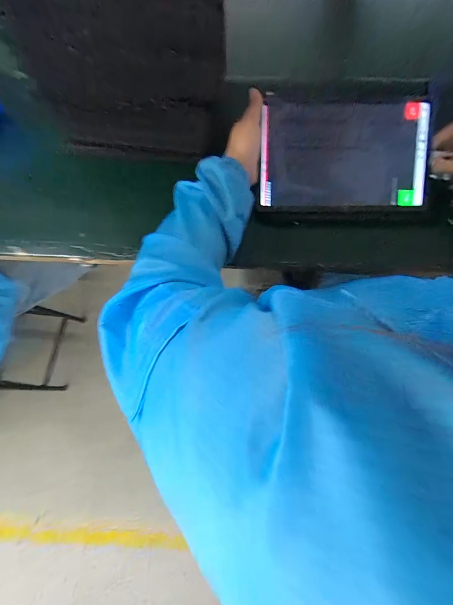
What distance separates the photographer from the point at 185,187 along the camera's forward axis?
31.4cm

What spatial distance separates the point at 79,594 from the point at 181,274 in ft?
4.098

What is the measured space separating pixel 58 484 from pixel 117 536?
271mm

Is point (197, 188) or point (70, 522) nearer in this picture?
point (197, 188)

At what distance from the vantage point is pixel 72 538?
2.739ft

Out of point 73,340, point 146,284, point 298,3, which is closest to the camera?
point 146,284

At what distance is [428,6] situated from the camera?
54.9 cm

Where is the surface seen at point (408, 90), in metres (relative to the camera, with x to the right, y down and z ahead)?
(0.333, -0.387, 0.454)

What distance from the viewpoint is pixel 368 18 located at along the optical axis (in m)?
0.542

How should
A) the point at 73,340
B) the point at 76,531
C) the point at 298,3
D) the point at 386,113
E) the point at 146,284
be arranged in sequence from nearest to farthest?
the point at 146,284 → the point at 386,113 → the point at 298,3 → the point at 76,531 → the point at 73,340

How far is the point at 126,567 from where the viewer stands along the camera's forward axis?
2.947 feet

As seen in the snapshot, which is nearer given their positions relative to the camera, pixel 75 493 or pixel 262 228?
pixel 262 228

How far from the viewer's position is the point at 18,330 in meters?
1.004

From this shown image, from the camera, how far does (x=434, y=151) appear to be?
345mm

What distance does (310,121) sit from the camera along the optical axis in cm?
34.0

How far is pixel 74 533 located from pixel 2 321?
2.493ft

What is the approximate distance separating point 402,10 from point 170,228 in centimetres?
76.7

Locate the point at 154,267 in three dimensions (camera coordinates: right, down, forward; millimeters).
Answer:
(-75, -36, 261)

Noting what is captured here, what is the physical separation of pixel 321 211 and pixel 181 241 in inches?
8.50

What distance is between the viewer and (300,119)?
1.109 ft

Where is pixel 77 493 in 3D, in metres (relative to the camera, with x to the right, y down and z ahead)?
(-0.521, 0.665, 0.869)

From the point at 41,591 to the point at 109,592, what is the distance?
21.5 cm

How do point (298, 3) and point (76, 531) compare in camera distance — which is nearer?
point (298, 3)
